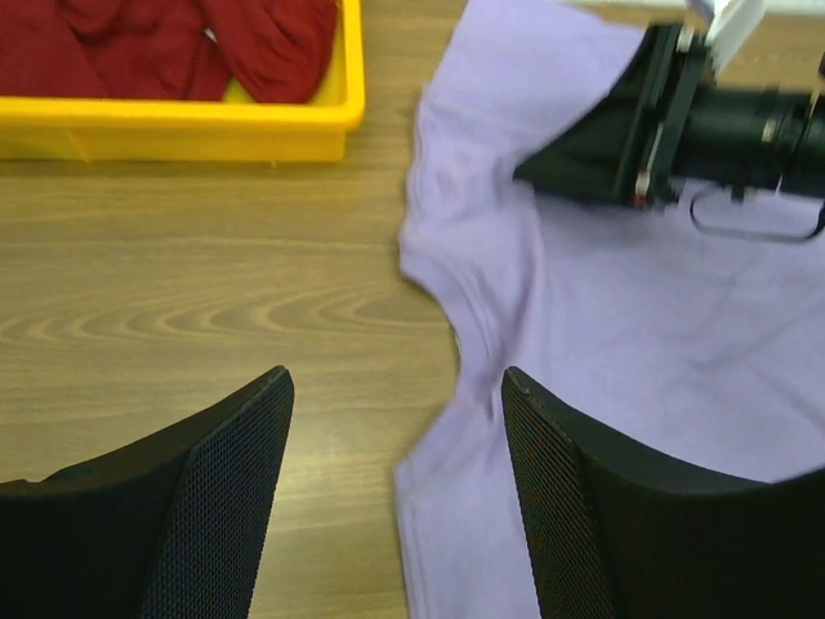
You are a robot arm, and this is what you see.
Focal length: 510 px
Q: With the purple cloth @ x=683, y=335 as the goal, is the required motion of the yellow bin @ x=58, y=129 to the left or to the right in the image?
A. left B. right
A: B
Q: If the gripper were moved 5.5 centimeters forward, would its fingertips pass beyond the purple cloth @ x=683, y=335?
A. Yes B. No
A: B
Q: in the photo, does the purple cloth @ x=683, y=335 have to go down or up to get to the yellow bin @ x=58, y=129?
A. up B. down
A: A
